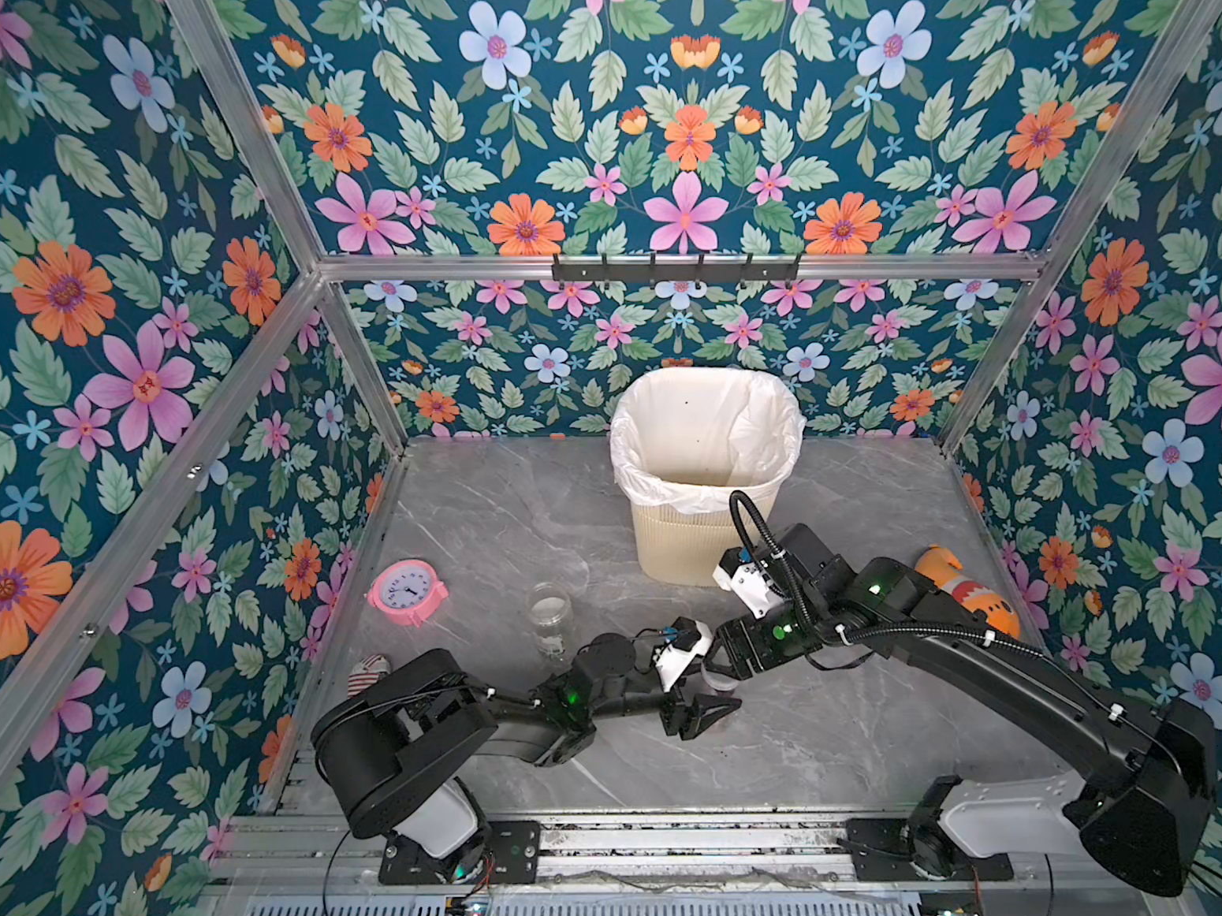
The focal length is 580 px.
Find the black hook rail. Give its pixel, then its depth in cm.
(561, 270), 93.0 cm
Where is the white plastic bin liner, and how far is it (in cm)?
(702, 440), 98.4 cm
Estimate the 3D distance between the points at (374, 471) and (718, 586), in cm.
83.4
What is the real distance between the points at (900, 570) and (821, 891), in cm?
46.5
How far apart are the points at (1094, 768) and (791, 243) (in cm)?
80.0
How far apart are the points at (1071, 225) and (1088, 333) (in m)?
0.17
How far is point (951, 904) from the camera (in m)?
0.72
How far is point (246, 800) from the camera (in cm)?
81.5
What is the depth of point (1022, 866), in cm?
74.3
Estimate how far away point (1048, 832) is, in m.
0.52
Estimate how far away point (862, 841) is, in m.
0.75
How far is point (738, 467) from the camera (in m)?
0.95
